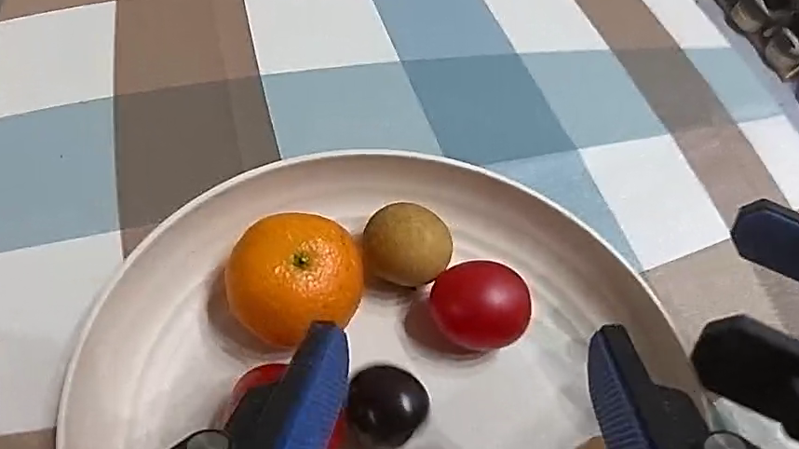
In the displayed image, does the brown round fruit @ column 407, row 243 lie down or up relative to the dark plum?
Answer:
up
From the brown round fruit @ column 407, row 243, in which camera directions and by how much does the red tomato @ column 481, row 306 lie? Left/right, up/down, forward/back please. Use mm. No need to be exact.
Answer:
right 23, down 19, back 6
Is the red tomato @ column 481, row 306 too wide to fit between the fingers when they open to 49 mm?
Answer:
Nope.
